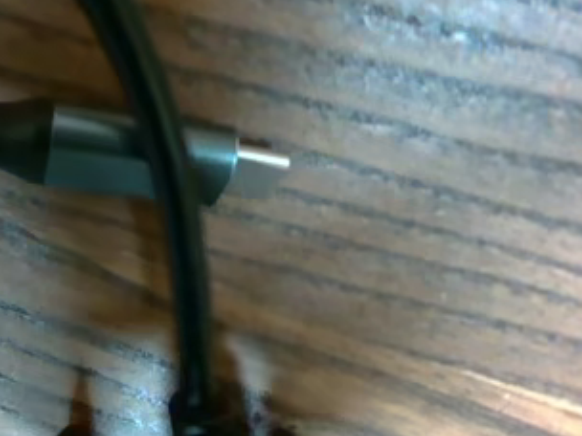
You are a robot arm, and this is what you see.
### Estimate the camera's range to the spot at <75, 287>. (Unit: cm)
approx. 8.1cm

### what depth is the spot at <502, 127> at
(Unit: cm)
approx. 8.2cm

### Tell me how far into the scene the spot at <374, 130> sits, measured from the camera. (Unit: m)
approx. 0.080m

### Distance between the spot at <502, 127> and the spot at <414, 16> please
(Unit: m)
approx. 0.018m

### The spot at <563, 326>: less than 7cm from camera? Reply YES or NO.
NO

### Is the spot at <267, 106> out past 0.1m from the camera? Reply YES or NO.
NO

